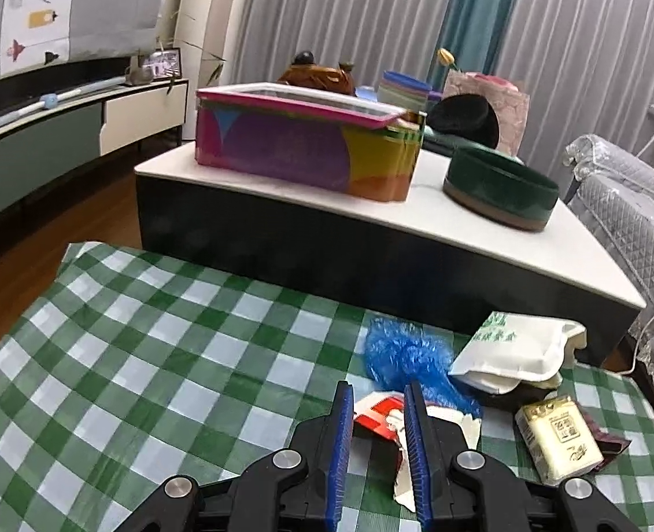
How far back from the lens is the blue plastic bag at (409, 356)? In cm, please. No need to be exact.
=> 25 centimetres
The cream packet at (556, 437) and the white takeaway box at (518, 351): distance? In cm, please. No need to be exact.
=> 8 centimetres
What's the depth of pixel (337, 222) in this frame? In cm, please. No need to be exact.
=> 32 centimetres
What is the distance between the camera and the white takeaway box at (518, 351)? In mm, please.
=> 243 millimetres
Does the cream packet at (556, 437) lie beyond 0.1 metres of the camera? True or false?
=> true
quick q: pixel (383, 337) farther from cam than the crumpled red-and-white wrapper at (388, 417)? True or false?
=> true
